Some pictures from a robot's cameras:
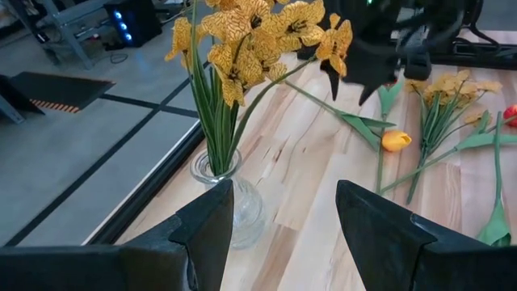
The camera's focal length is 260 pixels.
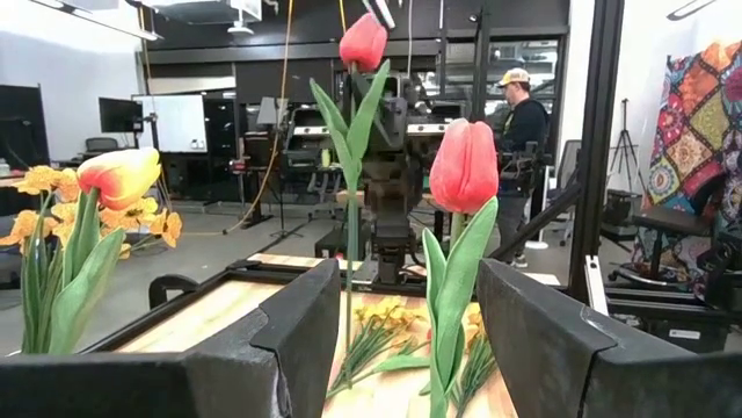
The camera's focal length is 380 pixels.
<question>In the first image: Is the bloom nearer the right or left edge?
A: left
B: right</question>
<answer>B</answer>
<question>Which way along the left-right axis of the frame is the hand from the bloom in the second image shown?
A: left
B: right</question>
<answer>B</answer>
